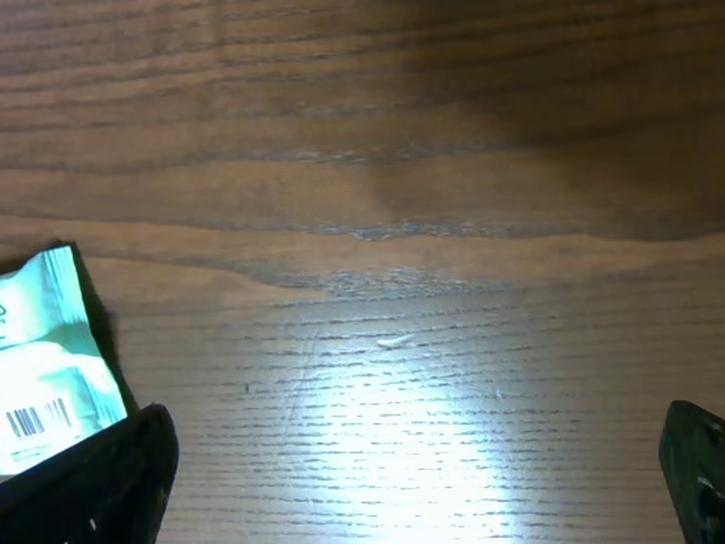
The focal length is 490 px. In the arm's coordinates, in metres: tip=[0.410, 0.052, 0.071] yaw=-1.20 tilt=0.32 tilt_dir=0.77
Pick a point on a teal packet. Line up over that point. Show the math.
Teal packet: pixel (26, 395)
Where the gripper would land: (438, 337)
Error right in the image: about -0.154 m
Error up in the image: about -0.025 m
Image right, in the arm's axes = (cos(yaw), sin(yaw)) = (cos(-1.20), sin(-1.20)) = (0.362, -0.932)
Image up, in the arm's axes = (-sin(yaw), cos(yaw)) = (0.932, 0.362)
Move = error right * image right + error up * image up = -0.154 * (0.362, -0.932) + (-0.025) * (0.932, 0.362) = (-0.079, 0.134) m
Target = tip + move = (0.410, 0.052) + (-0.079, 0.134) = (0.331, 0.186) m
Length of the move = sqrt((-0.079)^2 + 0.134^2) = 0.156 m
Lined up already (within 0.02 m)? 0.156 >= 0.02, so no
